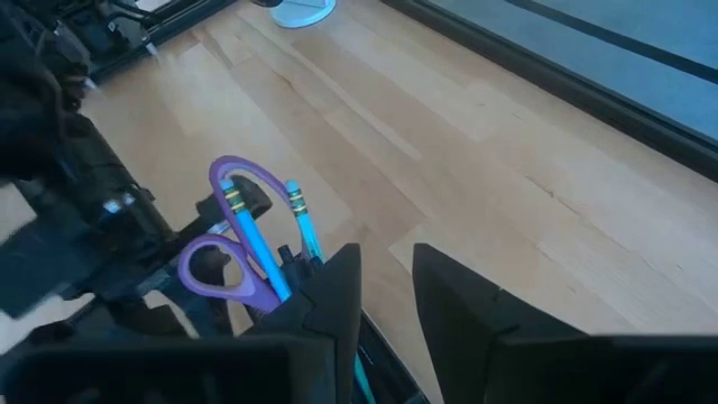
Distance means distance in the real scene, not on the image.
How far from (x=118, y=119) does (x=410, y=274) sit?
0.457m

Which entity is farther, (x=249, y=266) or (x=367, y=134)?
(x=367, y=134)

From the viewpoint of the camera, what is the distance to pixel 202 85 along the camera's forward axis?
1.648 feet

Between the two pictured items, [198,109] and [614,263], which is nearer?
[614,263]

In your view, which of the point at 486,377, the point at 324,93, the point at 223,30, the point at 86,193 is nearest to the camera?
the point at 486,377

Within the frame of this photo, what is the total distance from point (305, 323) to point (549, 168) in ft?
1.090

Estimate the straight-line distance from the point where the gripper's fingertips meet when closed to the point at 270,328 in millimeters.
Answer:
56

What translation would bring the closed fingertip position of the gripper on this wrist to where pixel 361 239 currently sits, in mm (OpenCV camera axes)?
(-8, 16, 222)

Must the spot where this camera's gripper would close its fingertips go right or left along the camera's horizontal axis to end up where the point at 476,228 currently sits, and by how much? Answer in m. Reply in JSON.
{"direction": "right", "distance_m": 0.091}

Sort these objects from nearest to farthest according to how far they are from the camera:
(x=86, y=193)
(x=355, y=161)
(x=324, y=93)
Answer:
(x=86, y=193) → (x=355, y=161) → (x=324, y=93)

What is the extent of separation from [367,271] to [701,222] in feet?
0.877

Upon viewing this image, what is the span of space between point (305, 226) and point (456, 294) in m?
0.145

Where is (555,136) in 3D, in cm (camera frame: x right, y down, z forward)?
(19.1, -6.4, 35.1)

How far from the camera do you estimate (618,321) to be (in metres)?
0.257

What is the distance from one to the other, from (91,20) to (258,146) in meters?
0.357

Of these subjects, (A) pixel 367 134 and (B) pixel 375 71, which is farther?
(B) pixel 375 71

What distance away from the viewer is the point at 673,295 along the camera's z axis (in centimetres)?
25.9

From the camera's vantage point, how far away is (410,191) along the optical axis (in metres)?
0.349

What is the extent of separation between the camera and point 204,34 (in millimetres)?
574

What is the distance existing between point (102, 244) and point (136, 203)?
0.092ft

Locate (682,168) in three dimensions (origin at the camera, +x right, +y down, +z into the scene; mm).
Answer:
(278, -28, 309)

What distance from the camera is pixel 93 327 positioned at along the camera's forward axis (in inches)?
7.98

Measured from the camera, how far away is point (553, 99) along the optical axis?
374mm

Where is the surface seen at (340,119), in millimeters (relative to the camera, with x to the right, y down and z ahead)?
(-22, -94, 417)

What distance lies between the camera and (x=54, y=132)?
19.3 centimetres

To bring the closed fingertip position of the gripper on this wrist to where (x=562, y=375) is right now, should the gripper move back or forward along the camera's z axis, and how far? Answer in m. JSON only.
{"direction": "back", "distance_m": 0.067}

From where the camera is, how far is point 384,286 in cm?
30.3
